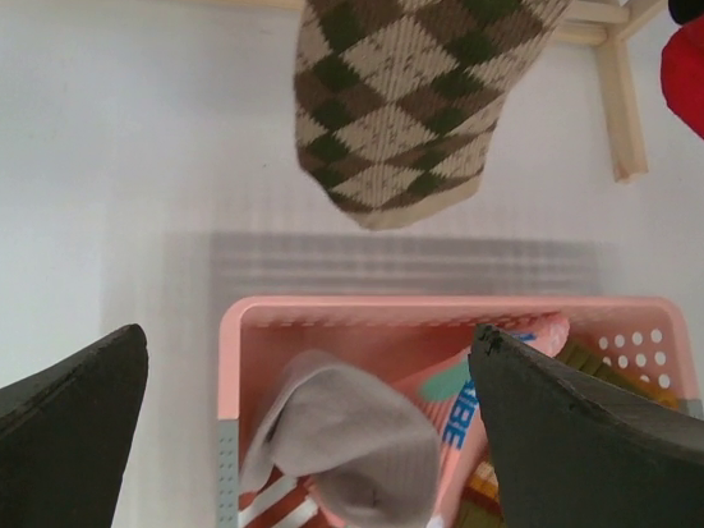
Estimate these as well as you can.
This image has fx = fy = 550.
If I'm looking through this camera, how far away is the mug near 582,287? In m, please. I can't spot any mug.
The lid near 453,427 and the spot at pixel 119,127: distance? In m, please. I can't spot any lid.
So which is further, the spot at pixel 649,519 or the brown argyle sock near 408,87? the brown argyle sock near 408,87
